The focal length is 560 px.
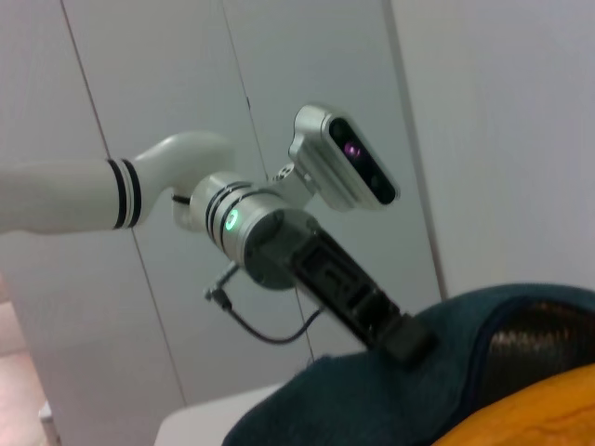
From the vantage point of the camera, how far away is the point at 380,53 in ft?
3.884

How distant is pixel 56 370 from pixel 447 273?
1.050 meters

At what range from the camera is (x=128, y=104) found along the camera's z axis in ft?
4.054

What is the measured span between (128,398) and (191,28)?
0.977 m

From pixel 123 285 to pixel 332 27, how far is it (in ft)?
2.638

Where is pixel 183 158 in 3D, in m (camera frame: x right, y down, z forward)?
(-0.104, -0.058, 0.491)

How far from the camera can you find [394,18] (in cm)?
109.4

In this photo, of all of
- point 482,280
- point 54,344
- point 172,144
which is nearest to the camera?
point 172,144

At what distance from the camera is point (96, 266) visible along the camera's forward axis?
141.1cm

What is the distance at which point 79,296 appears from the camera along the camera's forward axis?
1.442 meters

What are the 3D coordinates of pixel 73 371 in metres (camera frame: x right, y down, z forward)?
(-0.611, 0.389, 1.513)

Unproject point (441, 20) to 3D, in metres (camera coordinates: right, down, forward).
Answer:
(0.209, -0.311, 0.862)

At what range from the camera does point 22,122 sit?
1.253 m

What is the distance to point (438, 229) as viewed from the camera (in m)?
1.267

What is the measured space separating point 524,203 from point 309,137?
535 mm

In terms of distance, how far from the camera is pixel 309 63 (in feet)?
3.930

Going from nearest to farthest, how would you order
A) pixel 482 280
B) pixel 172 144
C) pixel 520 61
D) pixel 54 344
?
pixel 172 144 < pixel 520 61 < pixel 482 280 < pixel 54 344

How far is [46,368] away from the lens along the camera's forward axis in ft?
4.961

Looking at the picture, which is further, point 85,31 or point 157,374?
point 157,374

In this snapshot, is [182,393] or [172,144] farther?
[182,393]

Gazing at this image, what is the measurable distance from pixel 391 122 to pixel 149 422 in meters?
1.036

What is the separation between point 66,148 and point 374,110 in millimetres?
690
